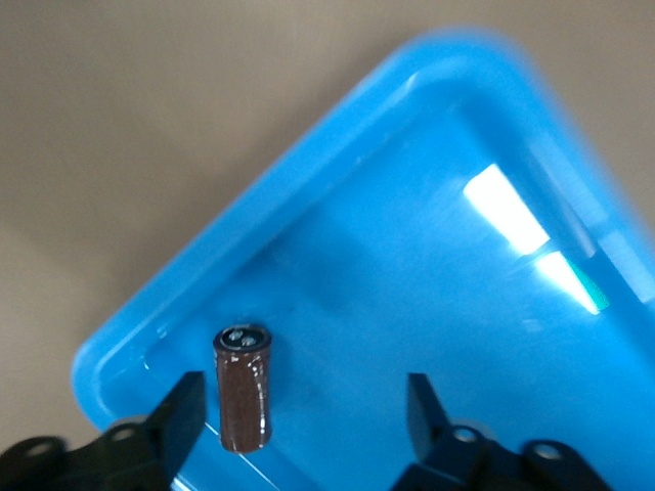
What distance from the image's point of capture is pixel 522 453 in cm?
10.1

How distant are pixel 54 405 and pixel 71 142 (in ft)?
0.530

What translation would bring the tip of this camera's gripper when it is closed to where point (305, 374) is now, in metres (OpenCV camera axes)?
(-0.004, 0.007, 0.055)

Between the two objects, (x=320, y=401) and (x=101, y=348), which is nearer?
(x=101, y=348)

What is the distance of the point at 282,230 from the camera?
195mm

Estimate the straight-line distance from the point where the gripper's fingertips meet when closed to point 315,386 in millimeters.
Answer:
59

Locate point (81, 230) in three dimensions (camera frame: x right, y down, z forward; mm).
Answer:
(-132, -10, 208)

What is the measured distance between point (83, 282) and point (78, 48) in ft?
0.388

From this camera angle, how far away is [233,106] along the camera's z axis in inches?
7.29

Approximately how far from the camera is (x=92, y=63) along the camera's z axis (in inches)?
7.24

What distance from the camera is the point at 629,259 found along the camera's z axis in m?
0.165

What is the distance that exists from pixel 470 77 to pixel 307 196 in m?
0.080

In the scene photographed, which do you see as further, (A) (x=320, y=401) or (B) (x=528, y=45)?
(A) (x=320, y=401)

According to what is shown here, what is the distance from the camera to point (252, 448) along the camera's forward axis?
8.08 inches

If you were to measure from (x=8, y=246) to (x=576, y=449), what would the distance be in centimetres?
33.5

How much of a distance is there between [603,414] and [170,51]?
0.952 feet

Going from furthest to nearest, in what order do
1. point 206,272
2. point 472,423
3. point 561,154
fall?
1. point 472,423
2. point 206,272
3. point 561,154

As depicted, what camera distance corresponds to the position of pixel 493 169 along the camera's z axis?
0.182 metres

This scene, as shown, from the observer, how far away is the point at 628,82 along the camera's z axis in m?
0.172

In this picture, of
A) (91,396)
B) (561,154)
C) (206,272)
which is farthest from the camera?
(91,396)

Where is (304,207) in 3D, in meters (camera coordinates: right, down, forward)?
(-0.012, -0.020, 0.187)

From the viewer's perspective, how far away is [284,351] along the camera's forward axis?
21.6 cm

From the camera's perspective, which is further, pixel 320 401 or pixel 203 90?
pixel 320 401

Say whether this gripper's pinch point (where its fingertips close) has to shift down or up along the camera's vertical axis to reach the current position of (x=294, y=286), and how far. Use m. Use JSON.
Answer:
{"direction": "up", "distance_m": 0.043}

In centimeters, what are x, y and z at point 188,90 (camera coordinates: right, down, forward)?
(-6.6, -7.5, 18.4)

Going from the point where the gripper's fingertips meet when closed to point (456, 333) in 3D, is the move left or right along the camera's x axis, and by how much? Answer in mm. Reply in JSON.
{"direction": "right", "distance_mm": 76}

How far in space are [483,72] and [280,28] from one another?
0.090m
